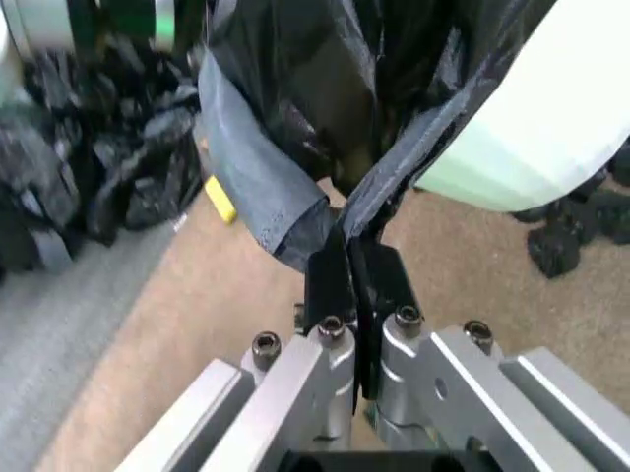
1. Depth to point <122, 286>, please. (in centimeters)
Around 77.0 cm.
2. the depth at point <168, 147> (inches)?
Around 33.2 in.
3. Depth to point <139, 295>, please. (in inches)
Around 29.0 in.
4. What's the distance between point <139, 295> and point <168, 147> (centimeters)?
Around 29.9 cm.
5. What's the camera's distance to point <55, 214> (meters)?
Around 0.766 m.
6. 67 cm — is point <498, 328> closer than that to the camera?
Yes.
